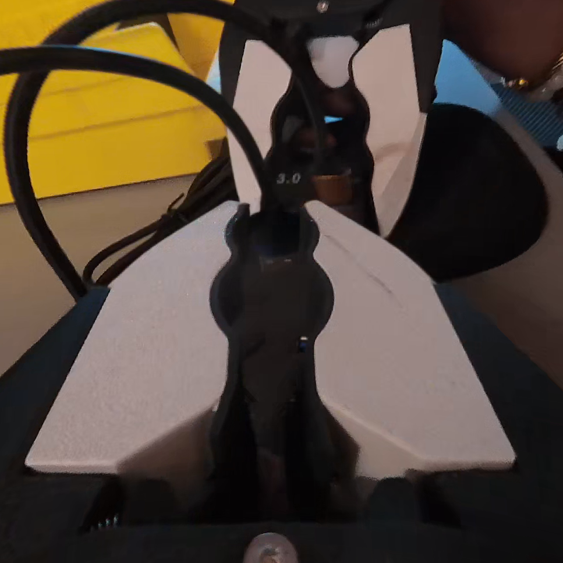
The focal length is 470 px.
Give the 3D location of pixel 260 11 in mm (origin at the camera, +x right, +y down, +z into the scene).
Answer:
(-10, -128, 209)

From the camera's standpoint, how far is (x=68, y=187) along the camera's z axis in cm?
32.2

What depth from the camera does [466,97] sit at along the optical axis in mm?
294

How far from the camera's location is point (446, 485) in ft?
0.21

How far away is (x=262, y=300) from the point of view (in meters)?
0.22

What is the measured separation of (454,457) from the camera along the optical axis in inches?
2.61

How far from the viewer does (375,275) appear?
0.317 ft

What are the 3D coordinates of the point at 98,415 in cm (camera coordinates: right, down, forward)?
(-2.7, 1.9, 7.1)

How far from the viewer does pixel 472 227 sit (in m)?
0.20

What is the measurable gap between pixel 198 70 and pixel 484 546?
44.3cm

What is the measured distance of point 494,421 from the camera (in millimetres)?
71

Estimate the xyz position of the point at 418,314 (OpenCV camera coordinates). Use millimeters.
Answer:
(26, 5, 88)

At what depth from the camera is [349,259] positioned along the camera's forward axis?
10.1cm
